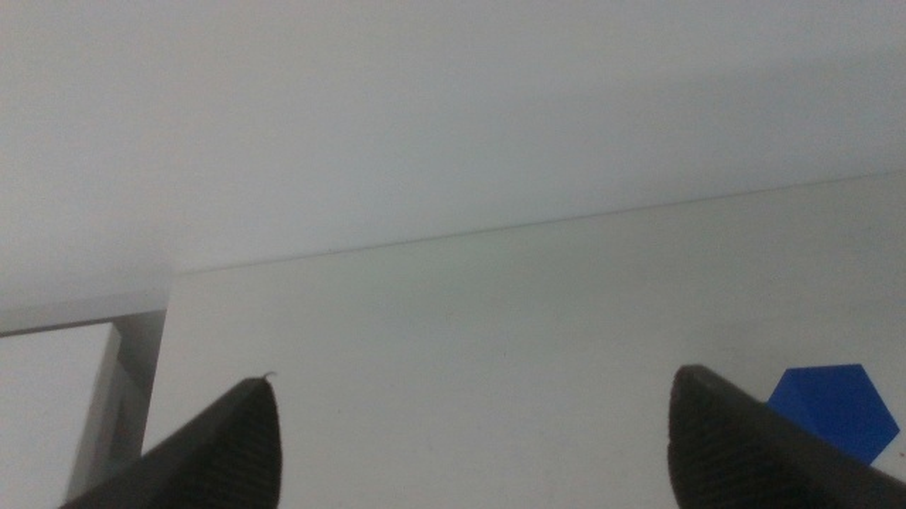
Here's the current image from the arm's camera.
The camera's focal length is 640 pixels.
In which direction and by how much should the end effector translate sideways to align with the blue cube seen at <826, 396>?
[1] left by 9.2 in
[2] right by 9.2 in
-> [2]
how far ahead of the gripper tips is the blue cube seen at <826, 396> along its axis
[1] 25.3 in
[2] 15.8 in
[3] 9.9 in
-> [3]
